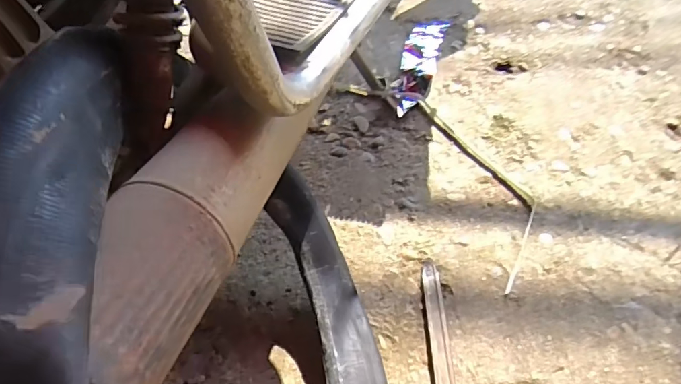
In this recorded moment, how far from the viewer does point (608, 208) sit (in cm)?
76.4

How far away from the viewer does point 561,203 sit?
770 millimetres

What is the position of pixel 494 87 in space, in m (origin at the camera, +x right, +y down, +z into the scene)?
(0.307, -0.209, 0.954)

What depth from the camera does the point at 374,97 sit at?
3.094 ft

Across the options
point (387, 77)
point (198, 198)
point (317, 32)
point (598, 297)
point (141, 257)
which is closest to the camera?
point (141, 257)

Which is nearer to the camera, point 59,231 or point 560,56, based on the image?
point 59,231

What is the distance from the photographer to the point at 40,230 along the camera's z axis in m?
0.233

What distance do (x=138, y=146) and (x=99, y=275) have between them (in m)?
0.164

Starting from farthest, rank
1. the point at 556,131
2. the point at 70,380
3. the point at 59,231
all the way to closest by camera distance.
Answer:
the point at 556,131, the point at 59,231, the point at 70,380

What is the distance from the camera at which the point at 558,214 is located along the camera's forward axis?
0.764 meters

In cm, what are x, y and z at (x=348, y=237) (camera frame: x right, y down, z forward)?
(1.2, 7.2, 75.4)

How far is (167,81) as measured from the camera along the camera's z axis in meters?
0.372

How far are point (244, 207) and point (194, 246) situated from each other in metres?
0.059

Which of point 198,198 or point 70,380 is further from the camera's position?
point 198,198

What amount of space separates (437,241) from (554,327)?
199 mm

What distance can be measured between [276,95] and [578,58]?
922 millimetres

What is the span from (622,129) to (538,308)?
41.0cm

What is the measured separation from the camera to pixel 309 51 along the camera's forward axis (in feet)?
1.118

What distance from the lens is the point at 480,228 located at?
75.5 centimetres

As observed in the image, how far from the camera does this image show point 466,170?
32.45 inches

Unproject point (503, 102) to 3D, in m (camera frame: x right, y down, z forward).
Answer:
(0.315, -0.174, 0.926)

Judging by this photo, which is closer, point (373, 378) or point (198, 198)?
point (198, 198)

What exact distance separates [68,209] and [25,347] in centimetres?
7.8
